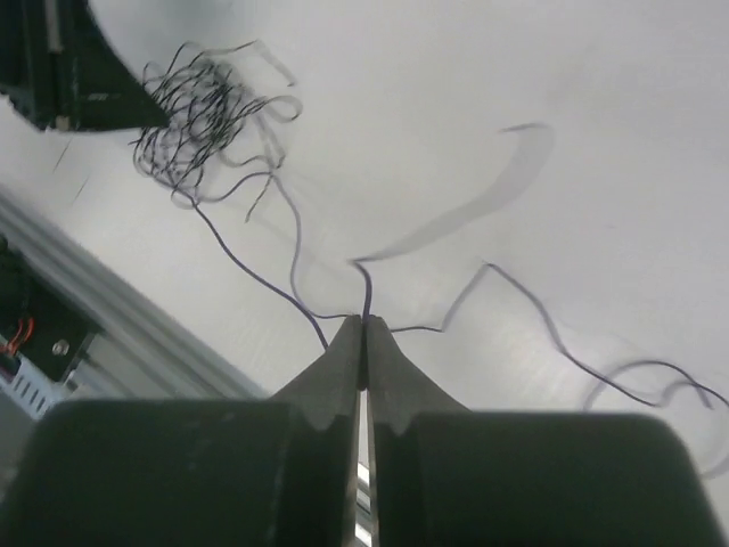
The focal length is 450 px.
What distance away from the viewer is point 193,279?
15.72 inches

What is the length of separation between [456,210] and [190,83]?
0.273 m

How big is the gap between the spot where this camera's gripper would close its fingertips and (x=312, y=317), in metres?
0.231

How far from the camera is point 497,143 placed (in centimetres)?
35.4

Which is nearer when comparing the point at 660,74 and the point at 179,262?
the point at 660,74

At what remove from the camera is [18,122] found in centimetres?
44.9

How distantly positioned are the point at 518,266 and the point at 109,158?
389mm

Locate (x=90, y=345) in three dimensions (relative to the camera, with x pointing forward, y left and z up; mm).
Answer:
(420, 265, -68)

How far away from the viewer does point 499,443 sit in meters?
0.031

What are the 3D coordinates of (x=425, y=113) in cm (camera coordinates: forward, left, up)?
(36.7, -4.8, 13.4)

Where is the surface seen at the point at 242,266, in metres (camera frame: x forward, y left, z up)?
(0.390, 0.110, 0.008)

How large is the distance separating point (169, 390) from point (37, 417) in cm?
15.4

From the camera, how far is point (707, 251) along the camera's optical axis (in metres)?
0.317

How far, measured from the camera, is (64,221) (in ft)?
1.412

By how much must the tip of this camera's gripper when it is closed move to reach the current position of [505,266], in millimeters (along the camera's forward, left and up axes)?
(197, -109, 25)

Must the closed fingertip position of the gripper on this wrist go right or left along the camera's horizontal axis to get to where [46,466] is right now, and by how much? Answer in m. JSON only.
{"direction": "left", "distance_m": 0.020}

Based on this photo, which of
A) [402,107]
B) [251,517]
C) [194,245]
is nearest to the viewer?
[251,517]

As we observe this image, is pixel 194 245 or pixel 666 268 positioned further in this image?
pixel 194 245

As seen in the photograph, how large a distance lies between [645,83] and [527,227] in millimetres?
136

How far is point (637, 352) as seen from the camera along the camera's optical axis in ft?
1.060

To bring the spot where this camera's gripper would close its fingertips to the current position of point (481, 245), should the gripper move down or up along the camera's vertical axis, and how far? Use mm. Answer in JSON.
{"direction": "up", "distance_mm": 41}

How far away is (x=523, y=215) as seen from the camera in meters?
0.346

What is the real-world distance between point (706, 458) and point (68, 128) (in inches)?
18.94

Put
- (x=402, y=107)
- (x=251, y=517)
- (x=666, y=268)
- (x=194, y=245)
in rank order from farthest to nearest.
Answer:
(x=194, y=245)
(x=402, y=107)
(x=666, y=268)
(x=251, y=517)

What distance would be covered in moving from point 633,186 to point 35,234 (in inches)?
21.35

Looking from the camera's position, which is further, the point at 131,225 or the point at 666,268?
the point at 131,225

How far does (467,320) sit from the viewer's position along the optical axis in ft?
1.148
